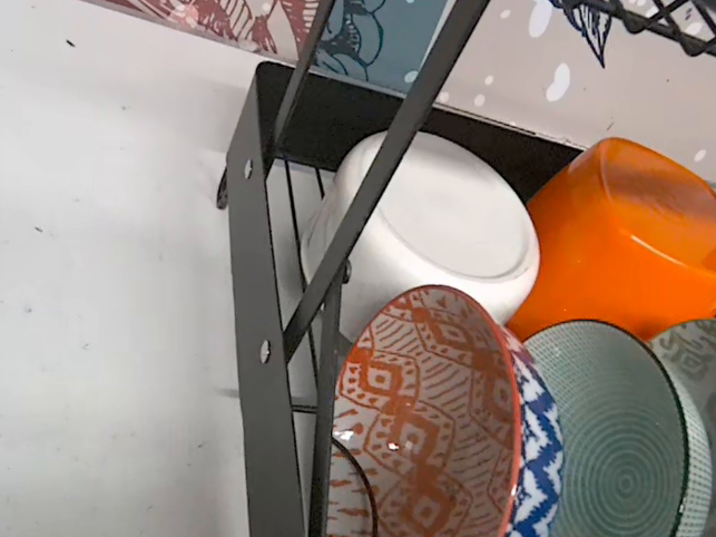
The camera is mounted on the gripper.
### The point at x=665, y=342: more than 0.8 m from the lens or not?
No

### Range to the point at x=690, y=293?
About 0.356 m

### Please report the distance between the lens and the point at x=126, y=371.
About 0.317 m

